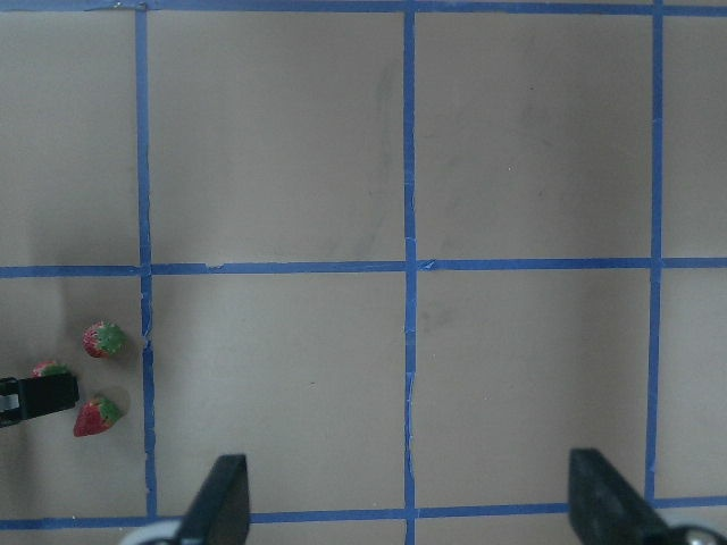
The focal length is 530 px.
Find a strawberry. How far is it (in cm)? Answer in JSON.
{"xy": [99, 413], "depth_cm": 46.0}
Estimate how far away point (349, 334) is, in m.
0.496
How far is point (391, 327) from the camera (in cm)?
49.7
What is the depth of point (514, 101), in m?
0.493
